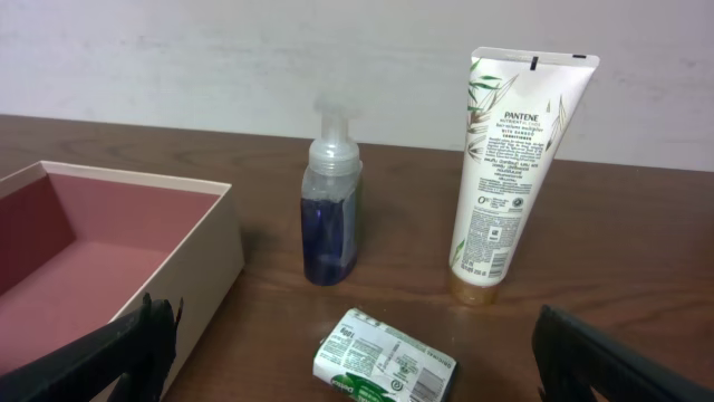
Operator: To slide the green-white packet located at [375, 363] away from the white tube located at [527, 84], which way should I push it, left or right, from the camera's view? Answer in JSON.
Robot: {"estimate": "left"}
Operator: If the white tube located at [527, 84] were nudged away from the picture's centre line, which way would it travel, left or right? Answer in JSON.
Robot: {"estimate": "right"}
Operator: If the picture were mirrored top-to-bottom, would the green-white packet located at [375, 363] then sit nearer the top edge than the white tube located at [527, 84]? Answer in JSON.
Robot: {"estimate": "yes"}
